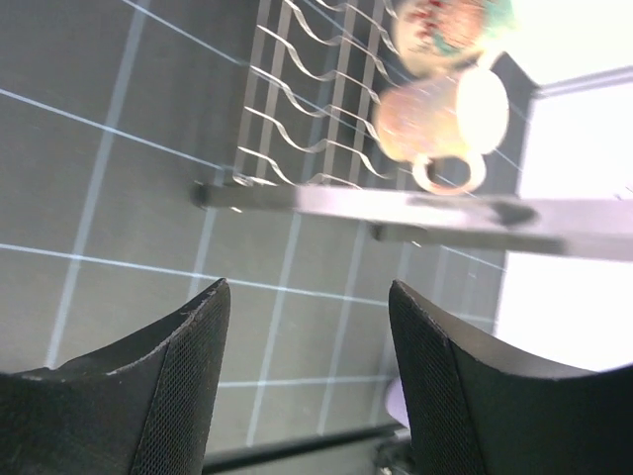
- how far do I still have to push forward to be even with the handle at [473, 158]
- Close to 24.5 centimetres.
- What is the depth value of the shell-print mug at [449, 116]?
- 37.7 centimetres, roughly.
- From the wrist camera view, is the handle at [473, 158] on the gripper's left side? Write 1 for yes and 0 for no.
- 0
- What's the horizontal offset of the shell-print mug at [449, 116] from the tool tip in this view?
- Something like 13.4 centimetres to the right.
